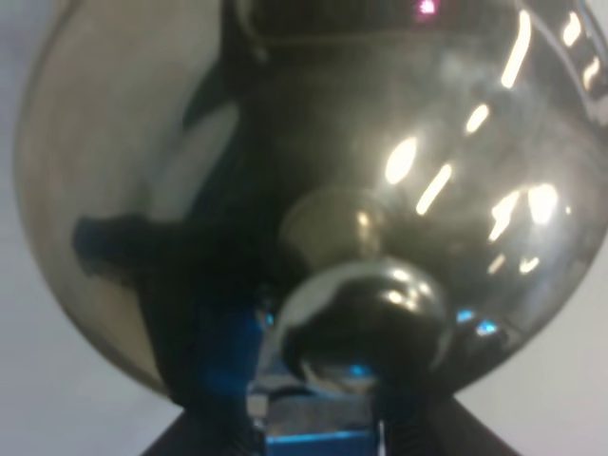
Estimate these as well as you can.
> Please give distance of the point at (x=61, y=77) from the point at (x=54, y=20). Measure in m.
0.015 metres
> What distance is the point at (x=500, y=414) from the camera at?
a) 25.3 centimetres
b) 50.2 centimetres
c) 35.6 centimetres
a) 25.3 centimetres
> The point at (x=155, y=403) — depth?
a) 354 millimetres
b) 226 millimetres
b) 226 millimetres
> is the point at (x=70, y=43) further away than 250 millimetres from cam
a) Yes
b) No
b) No
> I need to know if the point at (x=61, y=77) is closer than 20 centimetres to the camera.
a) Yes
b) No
a) Yes
